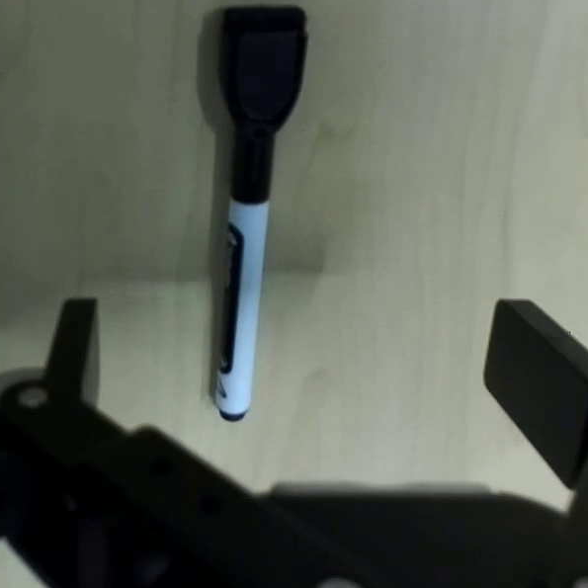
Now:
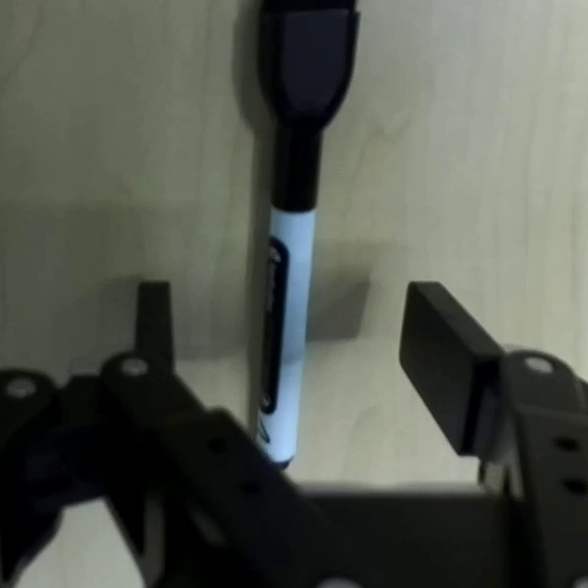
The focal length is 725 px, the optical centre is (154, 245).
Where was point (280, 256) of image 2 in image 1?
[236, 240]
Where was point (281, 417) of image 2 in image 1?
[236, 376]
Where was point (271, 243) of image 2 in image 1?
[229, 229]
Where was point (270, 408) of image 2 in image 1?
[227, 369]
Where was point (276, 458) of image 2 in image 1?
[231, 414]
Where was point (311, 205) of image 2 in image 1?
[265, 197]
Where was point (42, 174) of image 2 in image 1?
[27, 164]
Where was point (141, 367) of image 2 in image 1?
on the gripper
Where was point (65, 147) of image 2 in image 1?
[48, 141]
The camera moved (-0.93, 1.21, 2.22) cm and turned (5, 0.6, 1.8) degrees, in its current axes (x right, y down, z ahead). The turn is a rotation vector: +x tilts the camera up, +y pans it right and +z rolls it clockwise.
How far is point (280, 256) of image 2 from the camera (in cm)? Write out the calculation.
In image 1: (236, 240)
Lens distortion: small
Without the rotation = (236, 240) rotated by (-5, -0.6, -1.8) degrees = (229, 301)
Shift in x = 229 − 280 = -51 px
Pixels from centre = 229 − 154 = 75 px
Depth = (focal length × move right − pixels from centre × move ahead) ÷ shift = (725 × (-0.93) − 75 × 2.22) ÷ (-51) = (-674.25 − 166.5) ÷ (-51) = -840.75 ÷ (-51) = 16.5 cm
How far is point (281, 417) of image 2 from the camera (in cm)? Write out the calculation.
In image 1: (236, 376)
Lens distortion: small
Without the rotation = (236, 376) rotated by (-5, -0.6, -1.8) degrees = (235, 440)
Shift in x = 235 − 281 = -46 px
Pixels from centre = 235 − 154 = 81 px
Depth = (focal length × move right − pixels from centre × move ahead) ÷ shift = (725 × (-0.93) − 81 × 2.22) ÷ (-46) = (-674.25 − 179.82) ÷ (-46) = -854.07 ÷ (-46) = 18.6 cm
